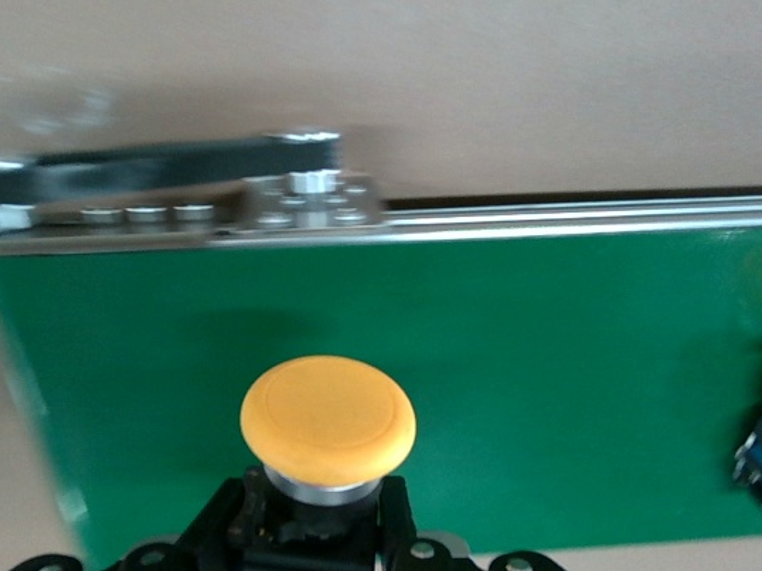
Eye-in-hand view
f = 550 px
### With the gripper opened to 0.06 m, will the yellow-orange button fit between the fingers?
yep

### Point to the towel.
The camera can't see the towel from here.

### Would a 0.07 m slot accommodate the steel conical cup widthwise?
I don't see a steel conical cup.

